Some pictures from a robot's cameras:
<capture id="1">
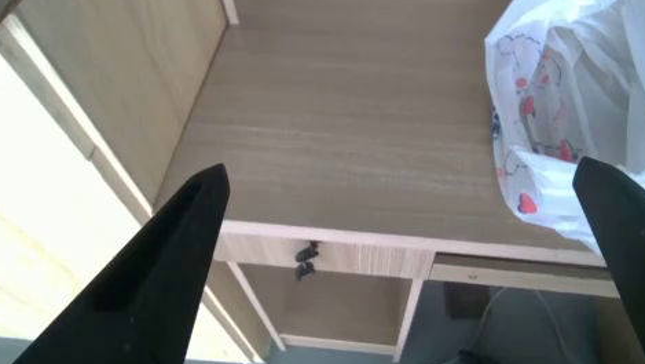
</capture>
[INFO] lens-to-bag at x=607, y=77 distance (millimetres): 548
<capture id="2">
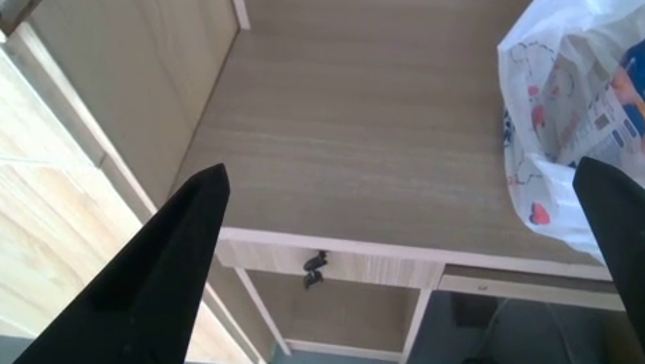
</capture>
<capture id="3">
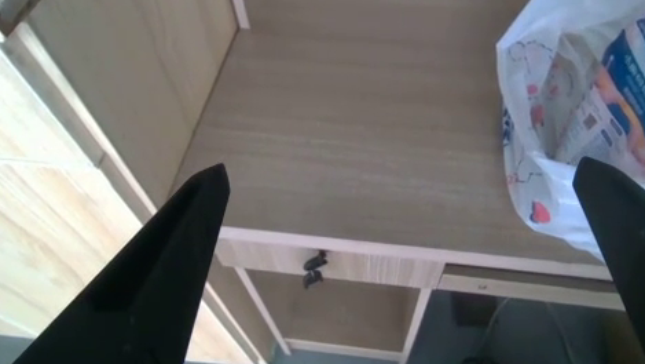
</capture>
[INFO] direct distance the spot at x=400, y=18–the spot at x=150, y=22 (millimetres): 366
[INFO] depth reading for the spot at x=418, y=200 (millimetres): 487
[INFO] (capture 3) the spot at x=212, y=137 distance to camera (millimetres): 553
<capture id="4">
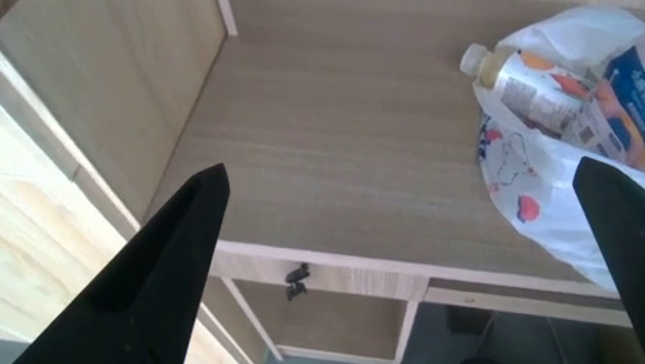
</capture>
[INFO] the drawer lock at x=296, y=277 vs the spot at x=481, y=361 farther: spot at x=481, y=361
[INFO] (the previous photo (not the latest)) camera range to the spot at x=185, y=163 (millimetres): 531
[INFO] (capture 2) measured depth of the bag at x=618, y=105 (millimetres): 426
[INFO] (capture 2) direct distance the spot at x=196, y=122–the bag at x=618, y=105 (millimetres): 458
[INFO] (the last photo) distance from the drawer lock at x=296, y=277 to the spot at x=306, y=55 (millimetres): 305
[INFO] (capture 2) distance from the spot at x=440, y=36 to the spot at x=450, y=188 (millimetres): 260
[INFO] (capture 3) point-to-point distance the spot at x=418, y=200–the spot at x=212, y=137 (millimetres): 253
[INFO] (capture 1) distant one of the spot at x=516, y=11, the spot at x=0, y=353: spot at x=0, y=353
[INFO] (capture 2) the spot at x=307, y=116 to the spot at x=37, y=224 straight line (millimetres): 318
